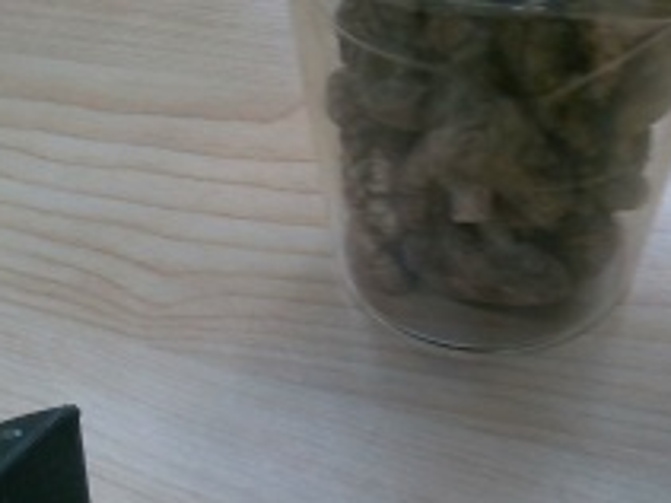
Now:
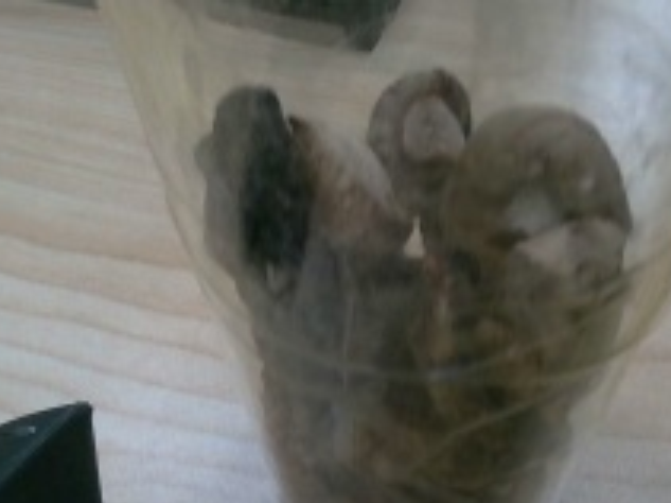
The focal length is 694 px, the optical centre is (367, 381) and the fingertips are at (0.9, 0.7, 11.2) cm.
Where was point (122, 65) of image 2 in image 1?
out of view
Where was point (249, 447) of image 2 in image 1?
[321, 260]
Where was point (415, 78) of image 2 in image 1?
out of view
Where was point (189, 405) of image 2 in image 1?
[259, 231]
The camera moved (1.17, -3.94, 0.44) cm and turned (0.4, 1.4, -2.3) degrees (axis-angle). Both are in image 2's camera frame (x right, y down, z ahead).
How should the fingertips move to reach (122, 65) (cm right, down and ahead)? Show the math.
Match in image 1: out of view, so can't triangulate
Depth by eye ≈ 22.5 cm
Right of the camera = (x - centre x) × depth / focal length = (122 - 367) × 22.5 / 694 = -7.9 cm
Down from the camera = (y - centre y) × depth / focal length = (65 - 381) × 22.5 / 694 = -10.2 cm
From the fingertips = (right, down, depth) - fingertips = (-7.9, -10.2, 22.5) - (0.9, 0.7, 11.2) = (-8.8, -10.9, 11.3) cm
Between the fingers? no
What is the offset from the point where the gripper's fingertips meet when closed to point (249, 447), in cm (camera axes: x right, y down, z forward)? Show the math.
Match in image 1: (321, 260)
Lens distortion: small
Without the rotation = (321, 260) rotated by (-0.4, -1.4, 2.3) degrees = (309, 263)
Disparity in y = 263 - 447 = -184 px
Pixels from centre = 263 - 381 = -118 px
Depth = (focal length × move down - pixels from centre × move ahead) / disparity = (694 × (-3.94) - (-118) × 0.44) / (-184) = (-2734.36 - (-51.92)) / (-184) = -2682.44 / (-184) = 14.6 cm
Right of the camera = (x - centre x) × depth / focal length = (249 - 367) × 14.6 / 694 = -2.5 cm
Down from the camera = (y - centre y) × depth / focal length = (447 - 381) × 14.6 / 694 = 1.4 cm
From the fingertips = (right, down, depth) - fingertips = (-2.5, 1.4, 14.6) - (0.9, 0.7, 11.2) = (-3.4, 0.7, 3.4) cm
Between the fingers? no
